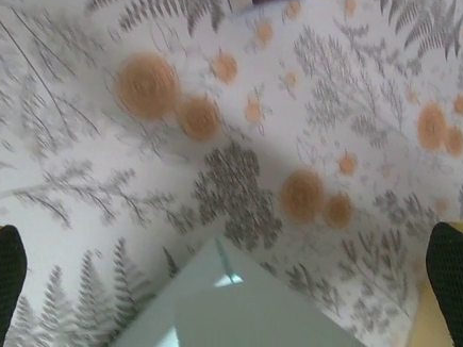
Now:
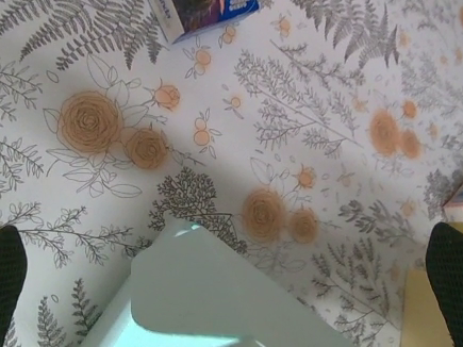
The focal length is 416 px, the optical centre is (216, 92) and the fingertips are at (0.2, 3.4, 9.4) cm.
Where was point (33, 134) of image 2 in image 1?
[91, 93]
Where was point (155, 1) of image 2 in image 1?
out of view
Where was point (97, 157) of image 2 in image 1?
[150, 122]
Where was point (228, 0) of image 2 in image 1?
out of view
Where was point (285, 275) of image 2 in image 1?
[314, 257]
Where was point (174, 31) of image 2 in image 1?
[241, 2]
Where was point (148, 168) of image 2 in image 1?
[197, 139]
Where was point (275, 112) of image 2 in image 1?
[327, 94]
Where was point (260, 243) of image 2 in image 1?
[294, 224]
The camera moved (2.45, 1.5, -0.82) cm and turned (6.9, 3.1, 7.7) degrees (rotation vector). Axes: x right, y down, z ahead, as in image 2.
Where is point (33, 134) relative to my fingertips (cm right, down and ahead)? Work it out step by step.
Match in image 1: (91, 93)
Lens distortion: small
Corrected for the turn = (91, 93) rotated by (-6.9, -3.1, -7.7) degrees = (69, 163)
Shift in x = 69 - 33 = 36 px
Pixels from centre = 69 - 216 = -147 px
Depth = (focal length · move right - pixels from centre · move ahead) / shift = (416 · 2.45 - (-147) · (-0.82)) / 36 = (1019.2 - 120.54) / 36 = 898.66 / 36 = 25.0 cm
Right of the camera = (x - centre x) · depth / focal length = (33 - 216) · 25.0 / 416 = -11.0 cm
Down from the camera = (y - centre y) · depth / focal length = (134 - 92) · 25.0 / 416 = 2.5 cm
Offset = (right, down, depth) - fingertips = (-11.0, 2.5, 25.0) - (0.2, 3.4, 9.4) = (-11.2, -0.9, 15.6) cm
If I closed now, would that point be between the fingertips? no
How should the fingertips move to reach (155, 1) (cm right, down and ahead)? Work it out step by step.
Match in image 1: out of view, so can't triangulate
Depth by eye ≈ 29.2 cm
Right of the camera = (x - centre x) · depth / focal length = (155 - 216) · 29.2 / 416 = -4.3 cm
Down from the camera = (y - centre y) · depth / focal length = (1 - 92) · 29.2 / 416 = -6.4 cm
Offset = (right, down, depth) - fingertips = (-4.3, -6.4, 29.2) - (0.2, 3.4, 9.4) = (-4.5, -9.8, 19.8) cm
If I closed now, would that point be between the fingertips? no
